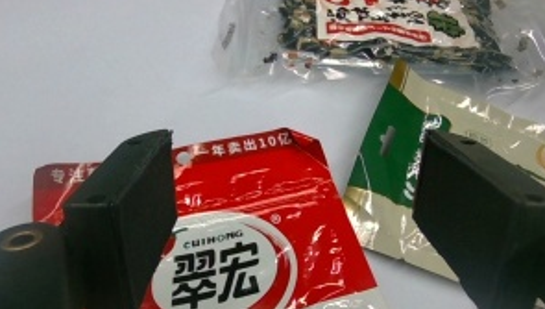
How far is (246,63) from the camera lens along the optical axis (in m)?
0.29

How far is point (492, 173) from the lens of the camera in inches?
3.30

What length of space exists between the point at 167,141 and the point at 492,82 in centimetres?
25.7

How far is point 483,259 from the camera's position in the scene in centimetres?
8.2

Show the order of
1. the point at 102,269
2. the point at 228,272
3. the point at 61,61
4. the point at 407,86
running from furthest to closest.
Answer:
the point at 61,61, the point at 407,86, the point at 228,272, the point at 102,269

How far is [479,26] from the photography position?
1.038 feet

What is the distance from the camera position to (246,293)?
7.35 inches

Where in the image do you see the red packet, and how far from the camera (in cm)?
(250, 287), 18.9 cm

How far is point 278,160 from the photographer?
228 mm

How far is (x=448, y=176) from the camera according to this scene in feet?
0.31

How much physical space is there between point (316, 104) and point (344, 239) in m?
0.10

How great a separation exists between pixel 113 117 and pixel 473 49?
0.836ft

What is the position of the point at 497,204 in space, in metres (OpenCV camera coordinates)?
(0.044, 0.010, 0.078)

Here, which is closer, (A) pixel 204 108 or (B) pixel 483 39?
(A) pixel 204 108

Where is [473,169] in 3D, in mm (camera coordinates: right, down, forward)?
(43, 3, 86)

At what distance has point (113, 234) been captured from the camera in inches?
2.86

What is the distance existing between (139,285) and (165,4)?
302 millimetres

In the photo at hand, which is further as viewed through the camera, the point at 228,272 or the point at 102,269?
the point at 228,272
